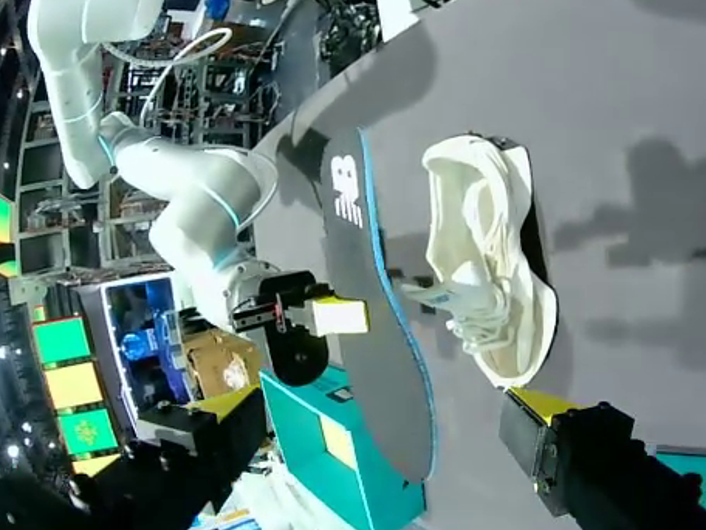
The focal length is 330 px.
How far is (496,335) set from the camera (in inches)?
11.77

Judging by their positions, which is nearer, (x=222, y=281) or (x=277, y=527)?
(x=222, y=281)

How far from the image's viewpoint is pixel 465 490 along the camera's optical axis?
1.467 feet

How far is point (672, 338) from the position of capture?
0.203 metres

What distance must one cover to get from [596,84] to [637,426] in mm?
388

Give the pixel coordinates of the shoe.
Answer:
(490, 253)

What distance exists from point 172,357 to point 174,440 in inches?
220.82

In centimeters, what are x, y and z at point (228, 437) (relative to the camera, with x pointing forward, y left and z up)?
(7.9, 3.7, -4.8)

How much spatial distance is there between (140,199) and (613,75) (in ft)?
7.963

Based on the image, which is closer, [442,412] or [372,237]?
[372,237]

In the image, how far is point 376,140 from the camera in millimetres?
519

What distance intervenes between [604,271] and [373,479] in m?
0.462

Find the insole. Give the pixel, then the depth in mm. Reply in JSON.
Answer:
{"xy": [380, 324], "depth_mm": 213}

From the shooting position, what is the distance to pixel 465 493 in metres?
0.448

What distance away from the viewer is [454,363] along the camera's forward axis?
0.446m

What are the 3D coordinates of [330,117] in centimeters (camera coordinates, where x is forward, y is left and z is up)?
(61.4, 5.2, 29.6)

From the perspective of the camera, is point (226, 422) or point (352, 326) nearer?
point (226, 422)

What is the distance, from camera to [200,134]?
2111mm

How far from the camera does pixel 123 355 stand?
4697 mm
